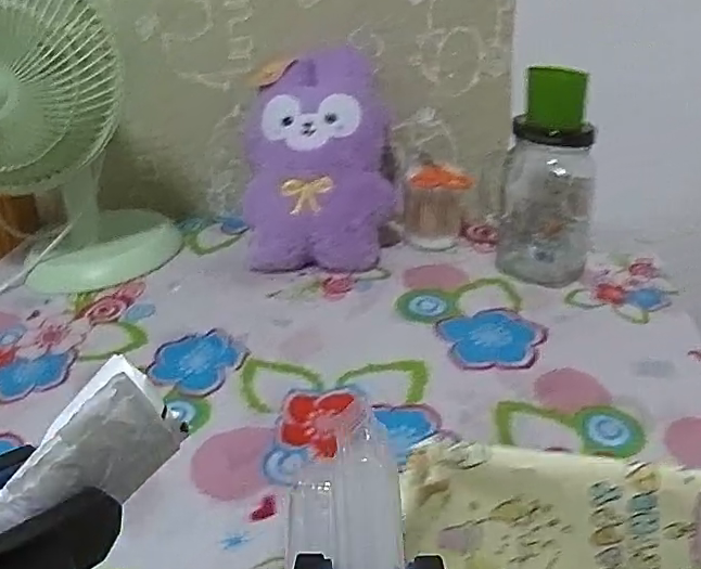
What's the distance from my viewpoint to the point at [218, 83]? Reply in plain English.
69.2 cm or so.

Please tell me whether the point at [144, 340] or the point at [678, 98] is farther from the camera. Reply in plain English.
That's the point at [678, 98].

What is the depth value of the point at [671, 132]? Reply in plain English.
That's 63.6 cm.

